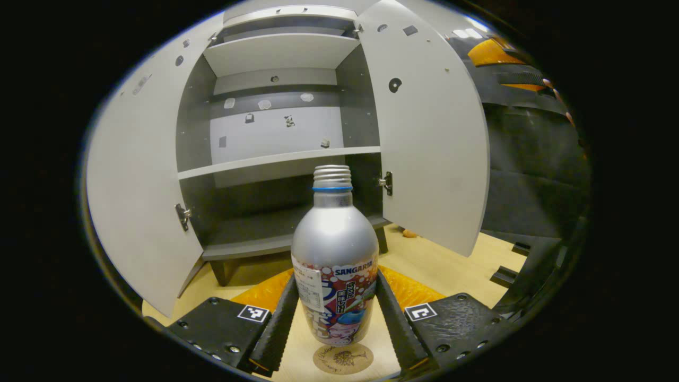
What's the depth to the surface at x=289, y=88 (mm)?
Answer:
492 mm
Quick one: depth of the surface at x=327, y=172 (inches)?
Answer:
4.1 in
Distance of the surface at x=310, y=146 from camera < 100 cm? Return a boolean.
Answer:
true
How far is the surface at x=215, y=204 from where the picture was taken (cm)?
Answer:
42.7 cm
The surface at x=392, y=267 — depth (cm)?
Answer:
36.5 cm
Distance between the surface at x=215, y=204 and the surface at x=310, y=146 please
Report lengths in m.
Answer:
0.394 m
